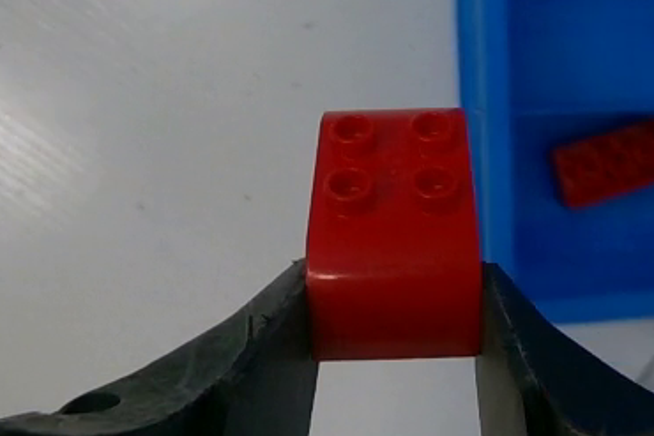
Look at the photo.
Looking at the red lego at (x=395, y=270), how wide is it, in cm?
3.3
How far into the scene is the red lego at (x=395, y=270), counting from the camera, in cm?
13.0
